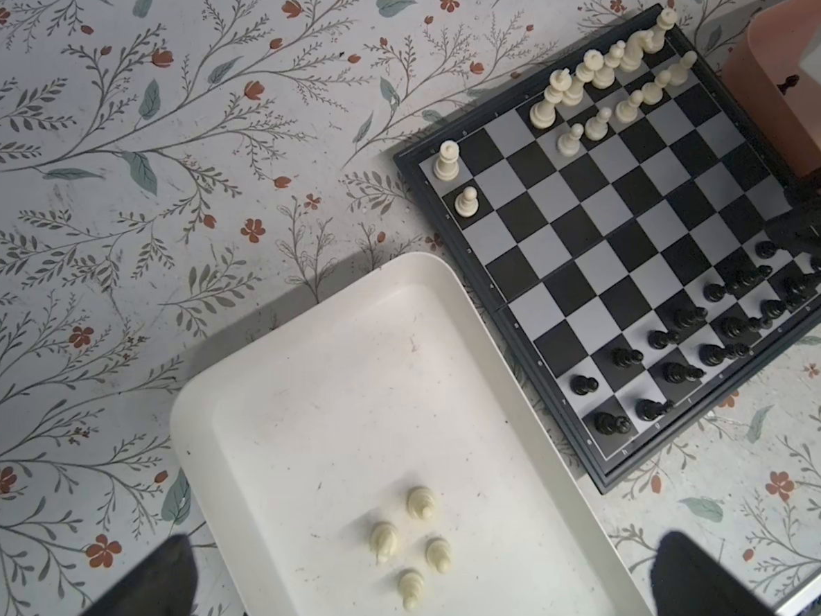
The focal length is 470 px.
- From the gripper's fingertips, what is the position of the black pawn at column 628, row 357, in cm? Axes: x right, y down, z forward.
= (12.9, -1.3, 19.8)
